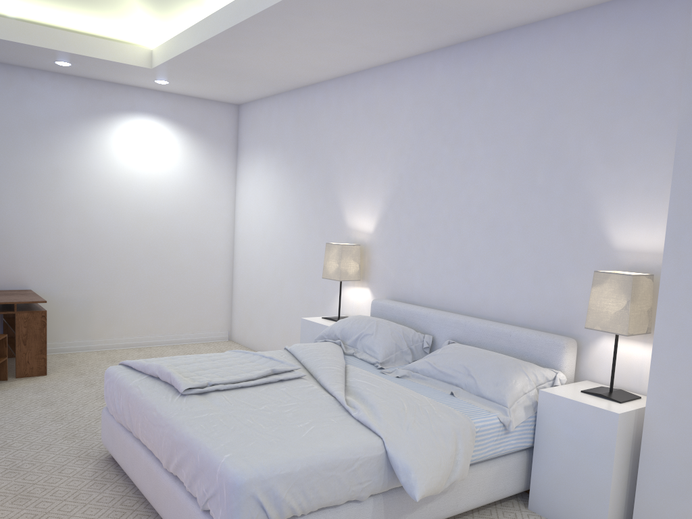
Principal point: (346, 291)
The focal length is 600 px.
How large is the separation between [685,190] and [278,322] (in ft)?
12.8

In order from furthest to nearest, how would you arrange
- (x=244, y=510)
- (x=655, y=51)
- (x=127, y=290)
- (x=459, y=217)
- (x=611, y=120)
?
1. (x=127, y=290)
2. (x=459, y=217)
3. (x=611, y=120)
4. (x=655, y=51)
5. (x=244, y=510)

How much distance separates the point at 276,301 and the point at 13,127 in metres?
2.70

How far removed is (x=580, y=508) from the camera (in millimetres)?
2696

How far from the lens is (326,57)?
13.9ft

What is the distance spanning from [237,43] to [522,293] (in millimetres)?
2499

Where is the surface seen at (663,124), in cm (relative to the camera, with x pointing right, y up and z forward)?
(147, 78, 277)

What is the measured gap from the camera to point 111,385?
120 inches

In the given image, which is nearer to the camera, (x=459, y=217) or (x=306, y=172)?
(x=459, y=217)

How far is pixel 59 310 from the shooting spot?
5.48 m

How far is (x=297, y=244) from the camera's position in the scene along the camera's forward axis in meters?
5.39

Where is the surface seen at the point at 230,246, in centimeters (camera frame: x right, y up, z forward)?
(-124, 48, 639)

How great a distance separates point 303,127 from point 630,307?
344 centimetres

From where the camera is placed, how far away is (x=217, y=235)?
630 cm

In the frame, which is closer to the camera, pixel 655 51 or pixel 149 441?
pixel 149 441

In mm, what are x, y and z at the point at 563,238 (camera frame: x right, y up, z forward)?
(1163, 286, 3203)

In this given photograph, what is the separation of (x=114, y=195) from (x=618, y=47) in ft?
14.6

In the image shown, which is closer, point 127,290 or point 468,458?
point 468,458

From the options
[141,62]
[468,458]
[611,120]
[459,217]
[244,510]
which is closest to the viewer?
[244,510]

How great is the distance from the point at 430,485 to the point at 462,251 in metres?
1.86

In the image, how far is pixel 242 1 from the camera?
3567 millimetres

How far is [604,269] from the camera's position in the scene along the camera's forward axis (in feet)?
9.90

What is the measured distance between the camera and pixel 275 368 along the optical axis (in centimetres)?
307
